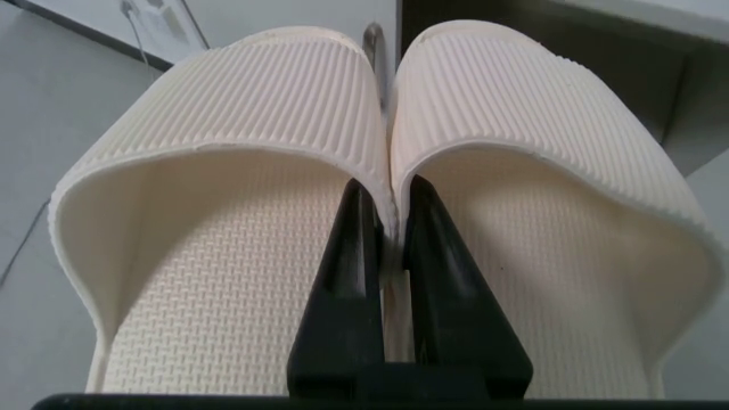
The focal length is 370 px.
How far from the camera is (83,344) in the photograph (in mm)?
830

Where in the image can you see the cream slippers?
(228, 148)

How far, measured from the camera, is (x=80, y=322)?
0.85 metres
